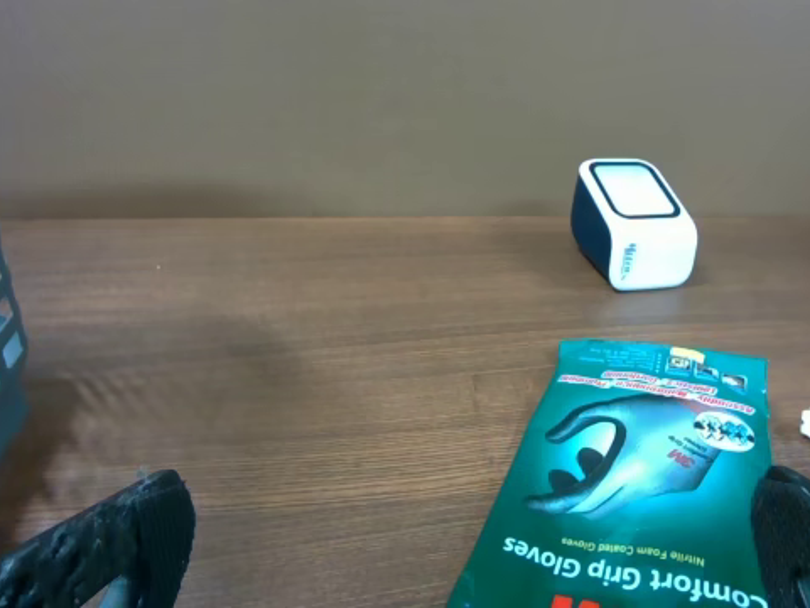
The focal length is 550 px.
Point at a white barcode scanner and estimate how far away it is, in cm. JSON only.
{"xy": [633, 227], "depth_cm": 48.6}
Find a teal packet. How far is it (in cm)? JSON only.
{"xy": [618, 529], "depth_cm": 26.4}
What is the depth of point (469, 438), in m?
0.342
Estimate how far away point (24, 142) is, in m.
0.521
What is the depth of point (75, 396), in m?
0.350
